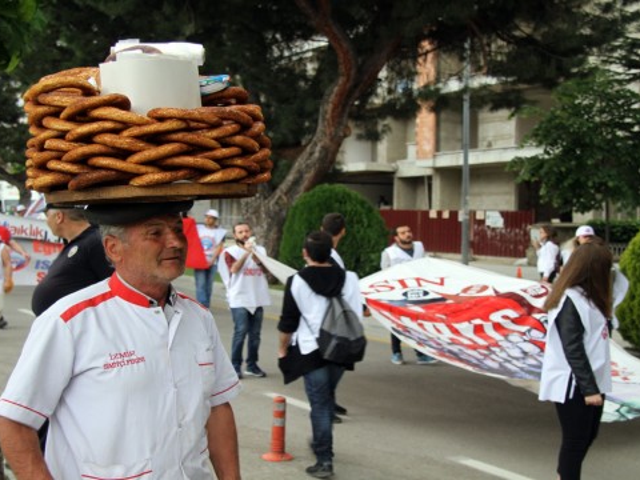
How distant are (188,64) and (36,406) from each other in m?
1.11

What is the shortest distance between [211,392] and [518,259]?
30312mm

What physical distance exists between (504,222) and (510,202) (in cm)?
566

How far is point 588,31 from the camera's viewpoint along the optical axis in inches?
671

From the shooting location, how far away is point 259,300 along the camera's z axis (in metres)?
9.49

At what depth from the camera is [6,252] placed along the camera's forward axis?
11928 mm

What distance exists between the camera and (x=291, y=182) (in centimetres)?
1965

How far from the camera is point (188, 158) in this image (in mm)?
2466

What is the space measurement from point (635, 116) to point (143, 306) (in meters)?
16.9

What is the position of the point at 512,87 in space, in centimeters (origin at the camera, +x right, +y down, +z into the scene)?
(450, -357, 2002)

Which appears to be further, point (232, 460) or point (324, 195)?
point (324, 195)

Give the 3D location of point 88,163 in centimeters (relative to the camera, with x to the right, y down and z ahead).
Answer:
(-66, -22, 246)

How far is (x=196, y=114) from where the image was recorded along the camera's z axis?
99.9 inches

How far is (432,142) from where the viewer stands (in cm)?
4058

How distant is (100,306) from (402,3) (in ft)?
45.4

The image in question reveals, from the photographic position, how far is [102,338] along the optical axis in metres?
2.57

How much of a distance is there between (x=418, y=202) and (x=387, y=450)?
128 feet

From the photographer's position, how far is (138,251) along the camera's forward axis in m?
2.72

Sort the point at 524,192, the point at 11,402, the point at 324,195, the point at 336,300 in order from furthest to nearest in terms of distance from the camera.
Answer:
the point at 524,192 → the point at 324,195 → the point at 336,300 → the point at 11,402

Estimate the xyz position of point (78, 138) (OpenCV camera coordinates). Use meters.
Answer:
(-0.70, -0.29, 2.48)

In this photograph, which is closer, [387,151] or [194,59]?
[194,59]

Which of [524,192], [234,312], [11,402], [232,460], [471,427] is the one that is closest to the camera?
[11,402]
